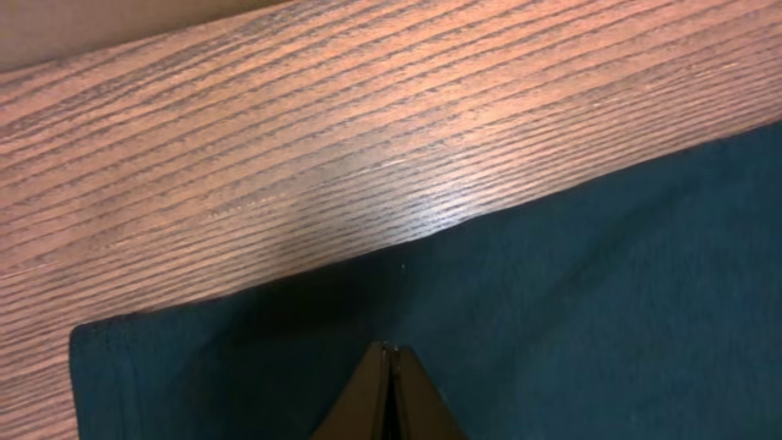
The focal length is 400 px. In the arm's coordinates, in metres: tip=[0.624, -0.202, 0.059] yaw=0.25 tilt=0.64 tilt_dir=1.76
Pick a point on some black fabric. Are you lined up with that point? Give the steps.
Black fabric: at (582, 309)
Spot straight below the gripper: (383, 335)
Gap right in the image ≈ 0.079 m
Gap up in the image ≈ 0.010 m
Image right, in the arm's axes = (cos(yaw), sin(yaw)) = (cos(0.25), sin(0.25)) = (0.969, 0.247)
Image up, in the arm's axes = (-sin(yaw), cos(yaw)) = (-0.247, 0.969)
Move = gap right · image right + gap up · image up = 0.079 · (0.969, 0.247) + 0.010 · (-0.247, 0.969) = (0.074, 0.029) m
Target = tip + move = (0.624, -0.202) + (0.074, 0.029) = (0.698, -0.173) m
Length of the move = √(0.074² + 0.029²) = 0.079 m
Lined up (within 0.02 m)? 0.079 ≥ 0.02, so no
